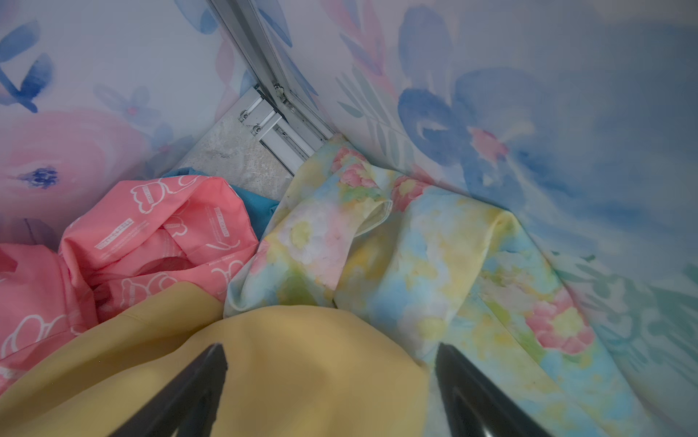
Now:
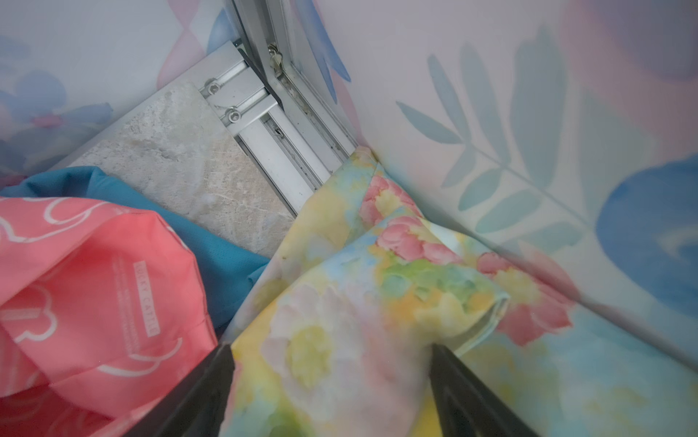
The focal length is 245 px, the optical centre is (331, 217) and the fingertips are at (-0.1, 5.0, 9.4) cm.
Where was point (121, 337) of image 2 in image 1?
[213, 236]
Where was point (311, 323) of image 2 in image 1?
[302, 220]
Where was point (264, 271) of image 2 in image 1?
[278, 205]
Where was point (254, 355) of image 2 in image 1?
[275, 239]
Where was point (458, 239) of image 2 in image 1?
[388, 173]
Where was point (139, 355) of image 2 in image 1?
[222, 242]
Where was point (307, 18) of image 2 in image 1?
[291, 66]
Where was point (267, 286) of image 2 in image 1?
[280, 212]
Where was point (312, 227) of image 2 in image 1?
[303, 179]
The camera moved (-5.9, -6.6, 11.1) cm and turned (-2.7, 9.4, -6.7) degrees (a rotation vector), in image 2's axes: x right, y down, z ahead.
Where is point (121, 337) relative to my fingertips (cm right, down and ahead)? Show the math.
Match in image 1: (213, 236)
Lens distortion: small
Without the rotation = (213, 236) rotated by (2.7, -9.4, 6.7) degrees = (158, 208)
Parallax in y = 208 - 337 = -129 px
Pixels from centre = 208 - 217 = -9 px
Depth = (focal length · move down - pixels from centre · move ahead) / parallax = (245 · (-6.6) - (-9) · 11.1) / (-129) = (-1617 - (-99.9)) / (-129) = -1517.1 / (-129) = 11.8 cm
Right of the camera ≈ -10.1 cm
Down from the camera ≈ 5.4 cm
From the fingertips = (right, down, depth) - fingertips = (-10.1, 5.4, 11.8) - (-0.1, 5.0, 9.4) = (-10.0, 0.4, 2.4) cm
Would the fingertips close on that exact spot? no
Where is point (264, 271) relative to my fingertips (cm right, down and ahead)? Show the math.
Match in image 1: (278, 205)
Lens distortion: small
Without the rotation = (278, 205) rotated by (2.7, -9.4, 6.7) degrees = (236, 184)
Parallax in y = 184 - 271 = -87 px
Pixels from centre = 184 - 217 = -33 px
Depth = (focal length · move down - pixels from centre · move ahead) / parallax = (245 · (-6.6) - (-33) · 11.1) / (-87) = (-1617 - (-366.3)) / (-87) = -1250.7 / (-87) = 14.4 cm
Right of the camera ≈ -3.9 cm
Down from the camera ≈ 2.9 cm
From the fingertips = (right, down, depth) - fingertips = (-3.9, 2.9, 14.4) - (-0.1, 5.0, 9.4) = (-3.8, -2.1, 5.0) cm
Would the fingertips close on that exact spot? no
